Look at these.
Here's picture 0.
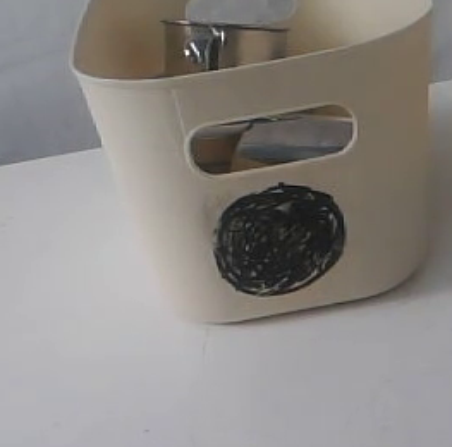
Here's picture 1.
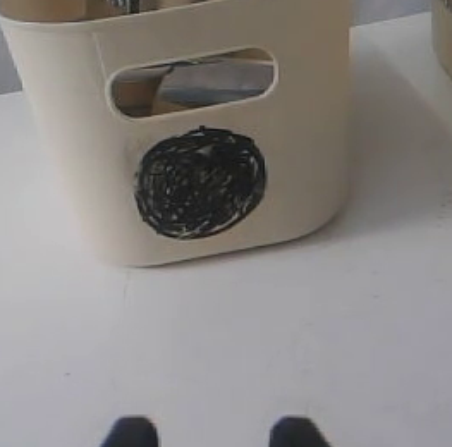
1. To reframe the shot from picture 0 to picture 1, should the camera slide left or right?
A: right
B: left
A
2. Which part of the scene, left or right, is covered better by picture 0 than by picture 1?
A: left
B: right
A
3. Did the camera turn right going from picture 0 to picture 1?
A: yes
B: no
A
